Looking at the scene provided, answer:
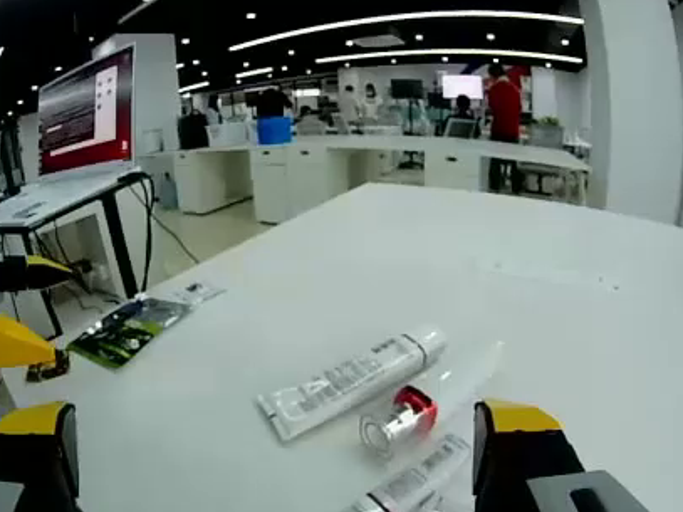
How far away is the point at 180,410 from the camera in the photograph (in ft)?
0.933

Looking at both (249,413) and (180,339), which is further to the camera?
(180,339)

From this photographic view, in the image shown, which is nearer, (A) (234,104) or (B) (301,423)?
(B) (301,423)

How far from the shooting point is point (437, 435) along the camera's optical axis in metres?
0.266

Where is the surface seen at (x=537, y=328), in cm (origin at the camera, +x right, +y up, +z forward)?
(25.8, -9.0, 40.3)

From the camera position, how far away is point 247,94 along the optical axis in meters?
4.964

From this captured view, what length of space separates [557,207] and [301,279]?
86.9 centimetres

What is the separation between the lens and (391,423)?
24.9 cm

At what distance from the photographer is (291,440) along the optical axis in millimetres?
265

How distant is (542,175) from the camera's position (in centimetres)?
332.7

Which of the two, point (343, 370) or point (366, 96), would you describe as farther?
point (366, 96)

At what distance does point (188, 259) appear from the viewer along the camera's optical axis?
2535mm

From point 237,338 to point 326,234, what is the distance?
39.4cm

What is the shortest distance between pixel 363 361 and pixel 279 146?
2.753m

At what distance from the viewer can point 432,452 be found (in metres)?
0.223

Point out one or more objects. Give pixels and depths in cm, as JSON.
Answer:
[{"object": "dark packet", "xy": [123, 331], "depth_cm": 39.1}]

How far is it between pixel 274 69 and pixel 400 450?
19.464ft

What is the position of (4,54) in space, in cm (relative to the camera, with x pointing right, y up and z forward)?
(-411.4, 267.4, 238.1)
